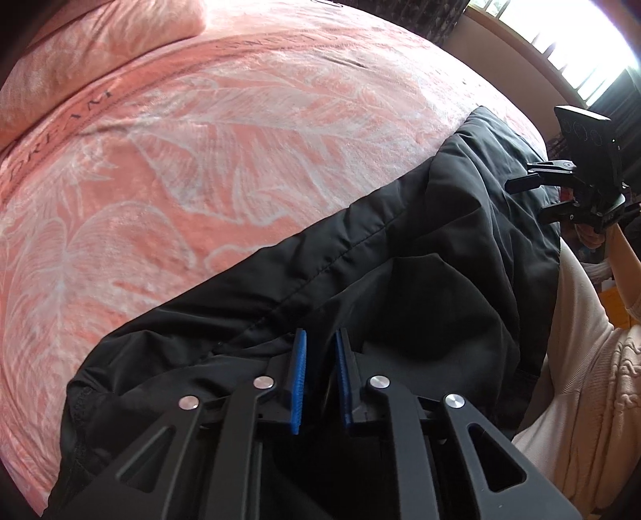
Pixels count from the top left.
(1) Is the distance from the camera to the spot at pixel (186, 84) smaller than the distance from the camera to the pink bed near (200, 159)?
Solution: No.
(2) Could you check which is nearer to the camera, the spot at pixel (202, 374) or the spot at pixel (370, 163)?
Solution: The spot at pixel (202, 374).
(3) What's the camera's distance to the spot at pixel (271, 398)? (in cm)
Solution: 7.1 centimetres.
